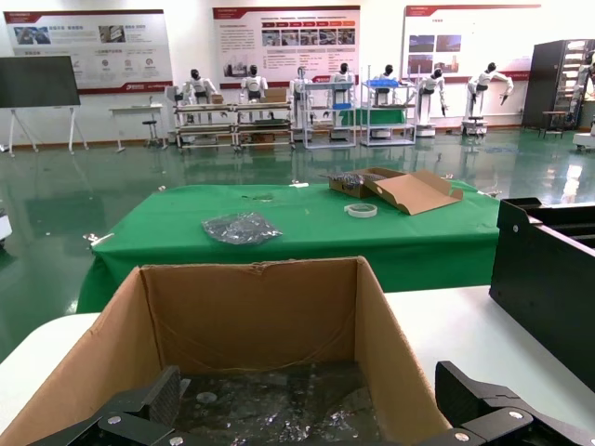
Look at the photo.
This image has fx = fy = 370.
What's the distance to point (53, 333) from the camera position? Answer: Estimated at 53.8 centimeters.
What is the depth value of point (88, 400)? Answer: Maybe 27.3 centimeters.
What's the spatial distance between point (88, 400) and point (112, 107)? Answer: Looks like 748.0 centimeters.
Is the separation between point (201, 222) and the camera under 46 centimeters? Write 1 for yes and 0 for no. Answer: 0
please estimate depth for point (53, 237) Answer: 313.9 centimeters from the camera.
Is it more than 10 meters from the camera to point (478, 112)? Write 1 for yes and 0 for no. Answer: 0
